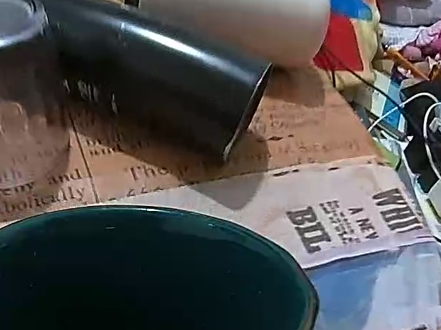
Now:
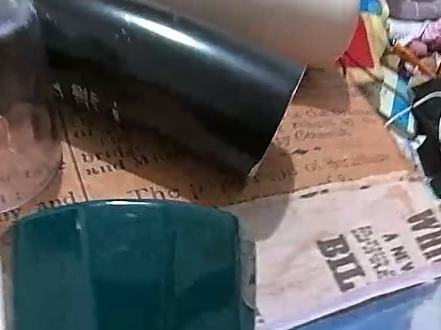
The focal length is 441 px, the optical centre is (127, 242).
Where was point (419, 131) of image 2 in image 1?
[408, 131]
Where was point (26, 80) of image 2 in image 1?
[41, 77]
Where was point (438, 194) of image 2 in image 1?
[424, 188]
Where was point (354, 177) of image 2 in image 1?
[323, 160]
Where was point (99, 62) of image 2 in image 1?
[100, 62]
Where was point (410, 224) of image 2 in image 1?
[375, 200]
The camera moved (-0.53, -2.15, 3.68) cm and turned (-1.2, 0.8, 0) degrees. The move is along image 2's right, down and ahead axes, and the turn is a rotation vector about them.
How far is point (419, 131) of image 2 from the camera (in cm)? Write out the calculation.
Match in image 1: (408, 131)
Lens distortion: too large to triangulate
Depth ≈ 57.7 cm
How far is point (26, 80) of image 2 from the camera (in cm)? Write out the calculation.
Match in image 1: (41, 77)
Lens distortion: too large to triangulate
Depth ≈ 15.1 cm
